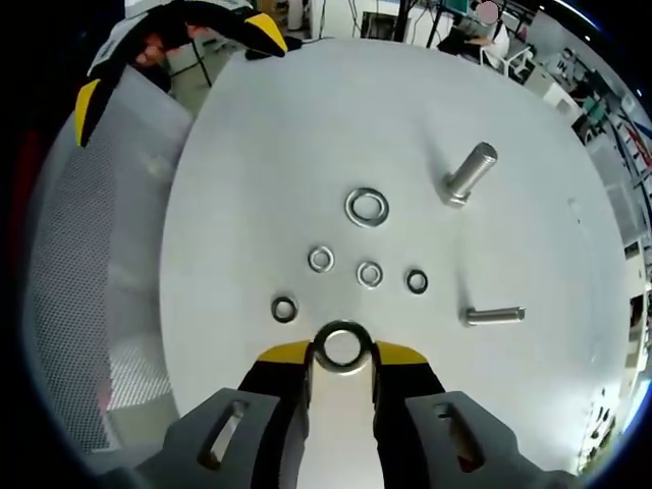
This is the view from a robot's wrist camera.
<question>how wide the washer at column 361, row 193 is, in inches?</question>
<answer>1.4 inches</answer>
